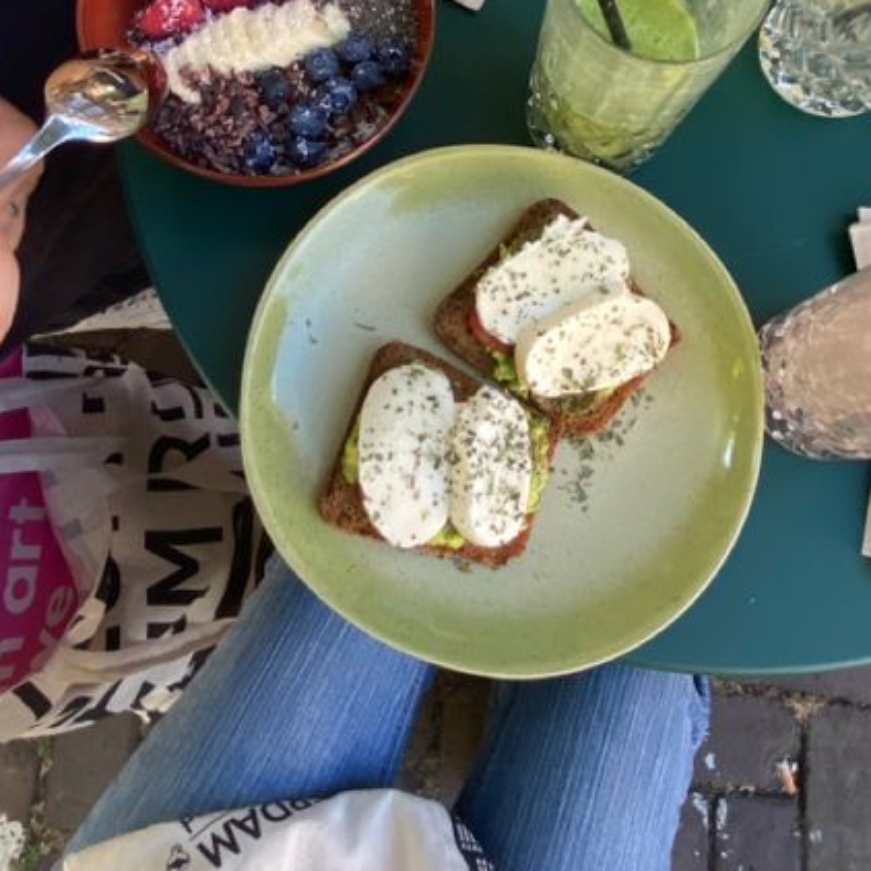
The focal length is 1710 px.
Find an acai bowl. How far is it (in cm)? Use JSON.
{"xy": [263, 13], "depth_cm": 72.2}
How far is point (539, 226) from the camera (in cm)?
70.5
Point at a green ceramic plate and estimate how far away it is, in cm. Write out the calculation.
Pixel: (595, 490)
Edge pixels: (306, 230), (690, 597)
Size in the image = sqrt((690 - 306)^2 + (597 - 230)^2) = 531 px
Real size: about 21.6 cm
Depth = focal length * real size / size in the image = 1710 * 21.6 / 531 = 69.6 cm
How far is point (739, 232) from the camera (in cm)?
74.3
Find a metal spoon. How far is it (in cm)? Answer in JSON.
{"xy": [71, 116], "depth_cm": 71.9}
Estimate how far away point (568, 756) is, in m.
0.88
